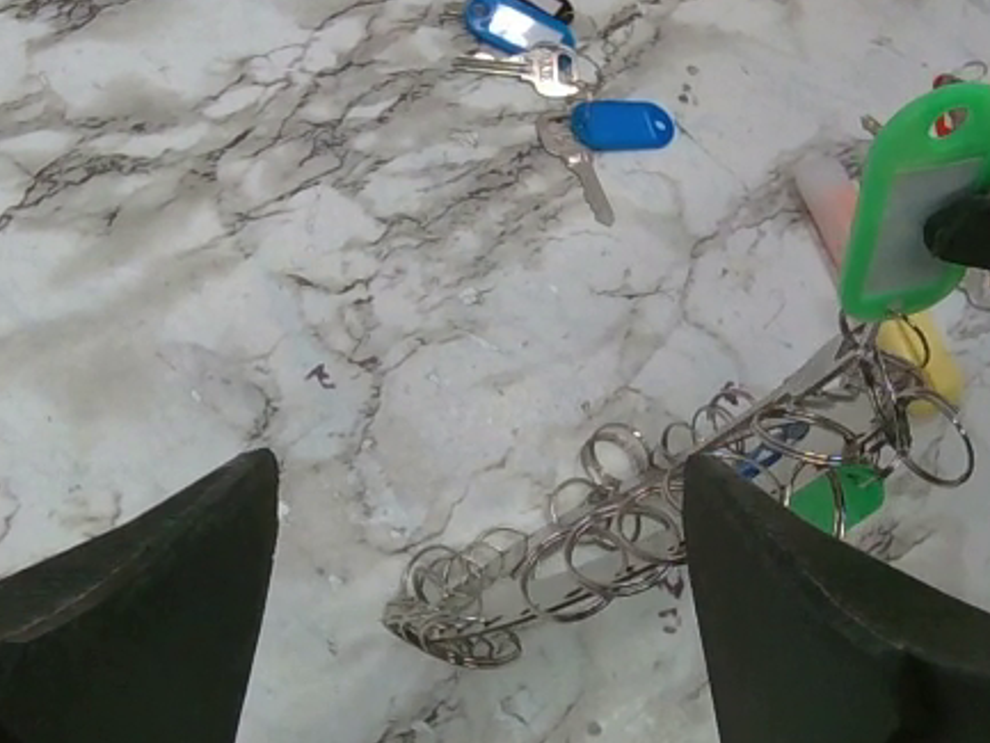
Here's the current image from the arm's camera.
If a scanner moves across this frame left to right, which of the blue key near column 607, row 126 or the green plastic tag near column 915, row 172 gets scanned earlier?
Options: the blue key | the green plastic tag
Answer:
the blue key
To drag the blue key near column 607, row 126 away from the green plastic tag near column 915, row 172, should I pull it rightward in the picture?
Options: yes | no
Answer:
no
